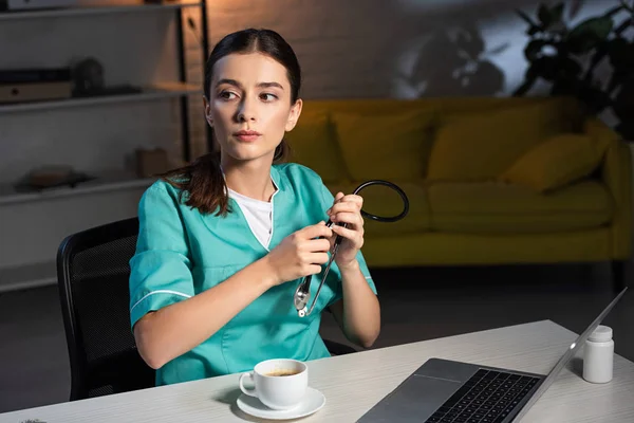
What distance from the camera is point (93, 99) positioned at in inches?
173

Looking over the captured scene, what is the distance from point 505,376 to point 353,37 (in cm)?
383

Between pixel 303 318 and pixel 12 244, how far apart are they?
11.0 ft

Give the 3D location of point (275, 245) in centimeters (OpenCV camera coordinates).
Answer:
(-8, 6, 172)

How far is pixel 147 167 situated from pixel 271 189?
2950 mm

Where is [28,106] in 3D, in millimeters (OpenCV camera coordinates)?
(-1311, -477, 4277)

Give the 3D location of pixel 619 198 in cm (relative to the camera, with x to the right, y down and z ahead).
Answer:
(131, -6, 408)

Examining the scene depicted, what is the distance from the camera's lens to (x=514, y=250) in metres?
4.11

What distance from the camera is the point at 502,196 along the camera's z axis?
4.08 metres

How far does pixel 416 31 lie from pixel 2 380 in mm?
2952

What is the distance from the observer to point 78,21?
15.2ft

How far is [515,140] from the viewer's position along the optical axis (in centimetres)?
446

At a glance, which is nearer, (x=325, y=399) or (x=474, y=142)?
(x=325, y=399)

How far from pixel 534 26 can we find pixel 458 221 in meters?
1.42

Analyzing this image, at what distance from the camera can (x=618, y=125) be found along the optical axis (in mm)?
4793

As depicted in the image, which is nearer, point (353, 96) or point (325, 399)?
point (325, 399)

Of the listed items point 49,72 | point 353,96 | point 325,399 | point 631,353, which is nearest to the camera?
point 325,399

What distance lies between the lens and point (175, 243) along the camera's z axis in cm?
164

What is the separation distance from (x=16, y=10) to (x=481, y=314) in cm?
247

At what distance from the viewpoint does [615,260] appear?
4.12 meters

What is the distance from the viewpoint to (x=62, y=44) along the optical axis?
15.2 ft

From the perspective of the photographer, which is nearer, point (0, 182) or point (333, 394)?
point (333, 394)

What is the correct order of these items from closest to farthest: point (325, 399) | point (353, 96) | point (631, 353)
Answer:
1. point (325, 399)
2. point (631, 353)
3. point (353, 96)
